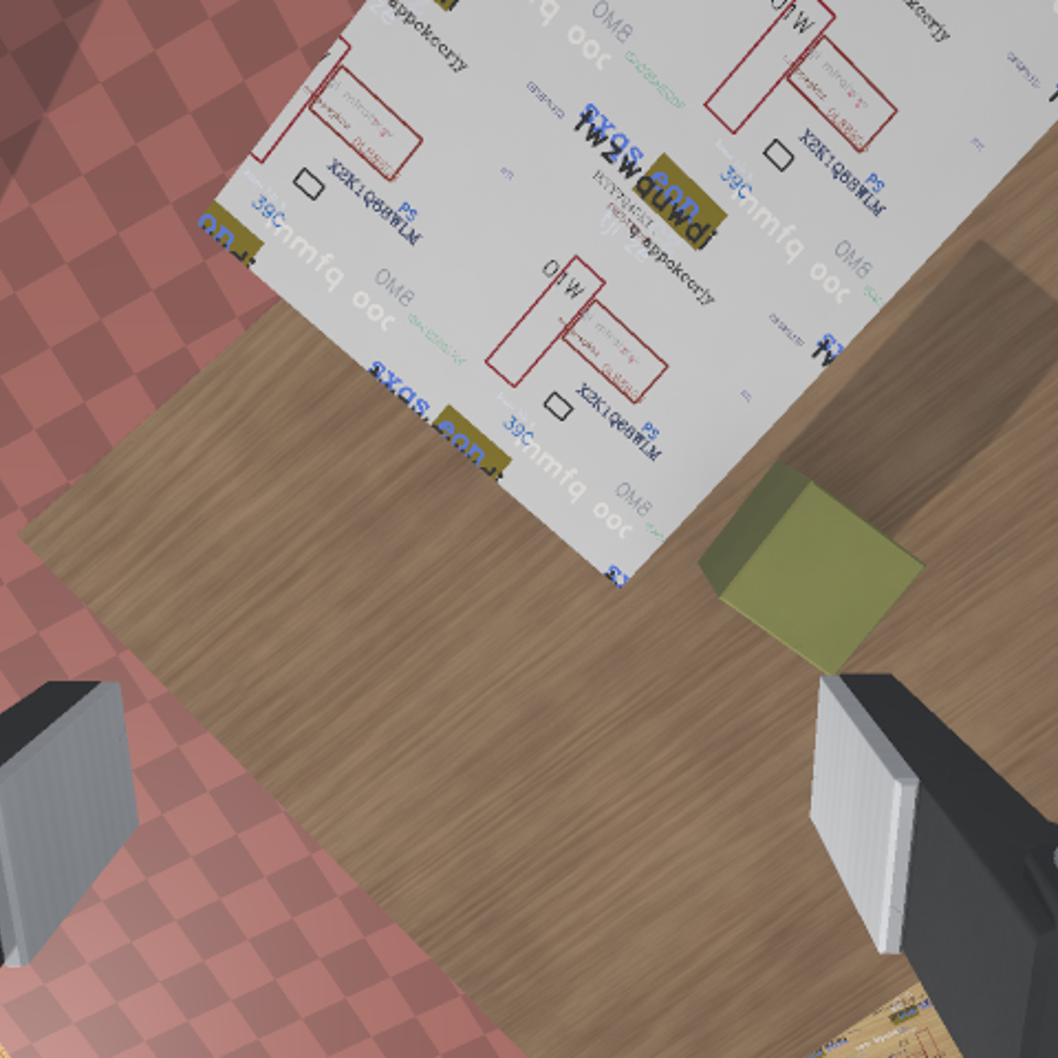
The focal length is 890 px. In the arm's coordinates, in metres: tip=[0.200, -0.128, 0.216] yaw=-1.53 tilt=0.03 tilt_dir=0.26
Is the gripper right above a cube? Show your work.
Cube: pixel (807, 567)
Going straight down, the gripper lands at: (531, 469)
Offset right in the image ~ 0.095 m
Offset up in the image ~ -0.027 m
Image right, in the arm's axes = (cos(yaw), sin(yaw)) = (cos(-1.53), sin(-1.53)) = (0.041, -0.999)
Image up, in the arm's axes = (-sin(yaw), cos(yaw)) = (0.999, 0.041)
Move = offset right * image right + offset up * image up = 0.095 * (0.041, -0.999) + (-0.027) * (0.999, 0.041) = (-0.023, -0.096) m
New position = tip + move = (0.200, -0.128) + (-0.023, -0.096) = (0.177, -0.224) m
Distance to move = sqrt((-0.023)**2 + (-0.096)**2) = 0.099 m
Lined up (within 0.02 m)? 0.099 >= 0.02, so no
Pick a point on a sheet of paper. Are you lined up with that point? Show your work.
Sheet of paper: pixel (638, 214)
Going straight down, the gripper lands at: (531, 469)
Offset right in the image ~ 0.041 m
Offset up in the image ~ 0.093 m
Image right, in the arm's axes = (cos(yaw), sin(yaw)) = (cos(-1.53), sin(-1.53)) = (0.041, -0.999)
Image up, in the arm's axes = (-sin(yaw), cos(yaw)) = (0.999, 0.041)
Move = offset right * image right + offset up * image up = 0.041 * (0.041, -0.999) + 0.093 * (0.999, 0.041) = (0.095, -0.037) m
New position = tip + move = (0.200, -0.128) + (0.095, -0.037) = (0.295, -0.165) m
Distance to move = sqrt(0.095**2 + (-0.037)**2) = 0.102 m
Lined up (within 0.02 m)? 0.102 >= 0.02, so no
